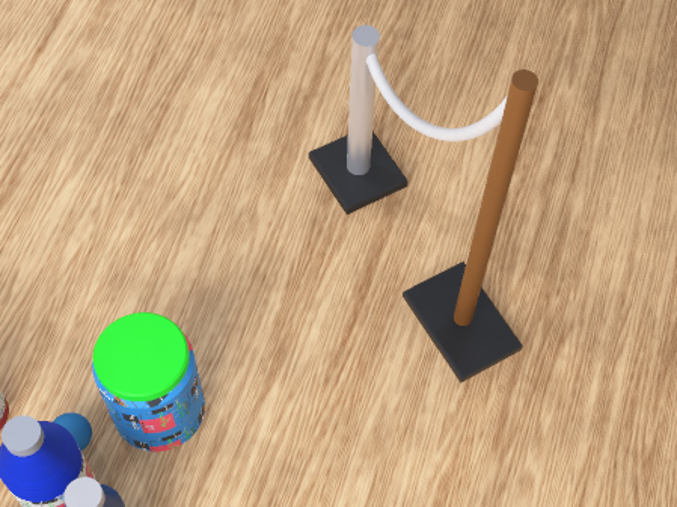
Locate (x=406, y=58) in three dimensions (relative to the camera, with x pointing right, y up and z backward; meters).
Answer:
(0.082, 0.234, -1.337)

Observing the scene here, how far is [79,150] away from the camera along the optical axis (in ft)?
4.13

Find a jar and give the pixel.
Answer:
(150, 381)

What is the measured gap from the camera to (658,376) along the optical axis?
1.13 meters

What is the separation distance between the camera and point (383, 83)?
41.80 inches

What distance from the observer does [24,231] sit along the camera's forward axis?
120.6 cm

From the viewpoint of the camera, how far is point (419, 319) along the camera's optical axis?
1.15 m

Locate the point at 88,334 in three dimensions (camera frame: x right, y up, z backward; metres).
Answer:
(-0.254, -0.083, -1.147)

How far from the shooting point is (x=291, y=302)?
1.17 metres

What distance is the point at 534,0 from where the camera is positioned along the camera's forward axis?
4.555ft

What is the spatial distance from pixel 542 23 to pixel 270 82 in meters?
0.35

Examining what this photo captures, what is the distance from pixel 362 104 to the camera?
1.12 m
